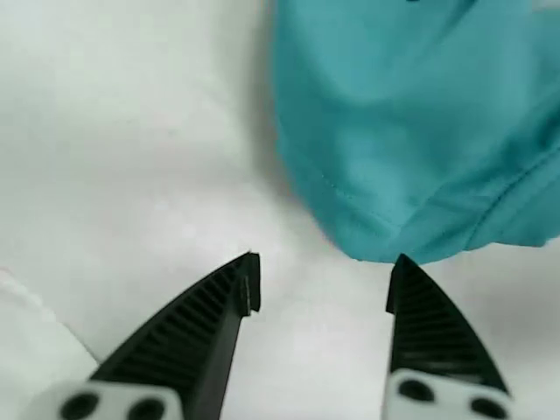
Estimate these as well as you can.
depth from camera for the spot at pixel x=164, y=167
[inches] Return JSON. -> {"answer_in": 6.4}
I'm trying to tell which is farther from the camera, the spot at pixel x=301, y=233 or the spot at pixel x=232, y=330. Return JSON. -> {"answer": "spot at pixel x=301, y=233"}
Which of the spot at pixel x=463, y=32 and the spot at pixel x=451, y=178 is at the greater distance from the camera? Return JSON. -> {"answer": "spot at pixel x=451, y=178"}
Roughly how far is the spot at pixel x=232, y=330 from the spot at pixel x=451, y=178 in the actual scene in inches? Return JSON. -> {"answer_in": 4.2}
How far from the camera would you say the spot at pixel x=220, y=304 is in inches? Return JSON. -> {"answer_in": 4.2}
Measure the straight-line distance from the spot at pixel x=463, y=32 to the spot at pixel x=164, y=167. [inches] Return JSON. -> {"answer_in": 4.8}
